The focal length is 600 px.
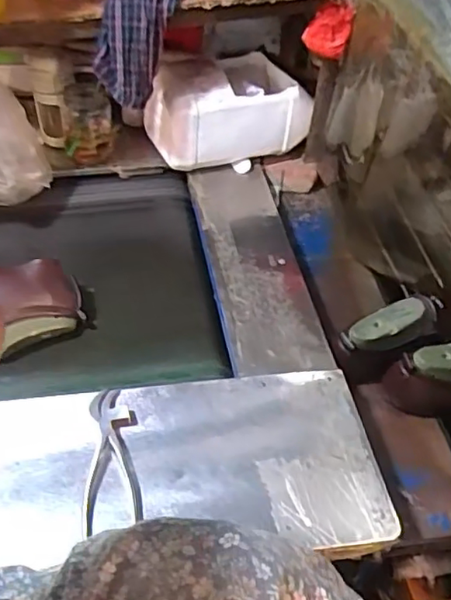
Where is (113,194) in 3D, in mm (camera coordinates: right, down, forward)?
(-194, -179, 1039)

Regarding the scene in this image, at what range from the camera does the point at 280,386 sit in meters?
0.733

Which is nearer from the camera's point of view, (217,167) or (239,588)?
(239,588)

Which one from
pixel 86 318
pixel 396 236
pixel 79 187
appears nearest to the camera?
pixel 86 318

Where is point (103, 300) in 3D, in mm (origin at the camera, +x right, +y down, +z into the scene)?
(-179, 1, 866)

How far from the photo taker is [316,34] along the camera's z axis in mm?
905

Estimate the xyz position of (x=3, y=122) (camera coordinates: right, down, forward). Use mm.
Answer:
(-324, -257, 876)

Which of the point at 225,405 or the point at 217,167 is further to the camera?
the point at 217,167

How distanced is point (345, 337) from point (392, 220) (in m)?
0.211

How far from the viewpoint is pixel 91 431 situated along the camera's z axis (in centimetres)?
65.6

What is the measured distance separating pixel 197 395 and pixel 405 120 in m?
0.535

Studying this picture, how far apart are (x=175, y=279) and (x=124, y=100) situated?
0.258 metres

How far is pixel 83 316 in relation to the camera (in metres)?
0.796

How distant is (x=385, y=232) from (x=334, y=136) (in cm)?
24.4

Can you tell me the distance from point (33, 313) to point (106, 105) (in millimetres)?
418

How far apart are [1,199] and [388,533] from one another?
2.375ft

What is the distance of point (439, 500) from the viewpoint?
2.385 feet

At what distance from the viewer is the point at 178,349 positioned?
0.798 metres

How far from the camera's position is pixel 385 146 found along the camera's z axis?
3.295 feet

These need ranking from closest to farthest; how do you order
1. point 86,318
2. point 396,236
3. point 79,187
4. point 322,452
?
point 322,452
point 86,318
point 396,236
point 79,187

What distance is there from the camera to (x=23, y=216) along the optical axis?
972 mm

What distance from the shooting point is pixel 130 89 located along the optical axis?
83.9 centimetres

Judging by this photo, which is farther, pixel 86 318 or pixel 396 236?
pixel 396 236
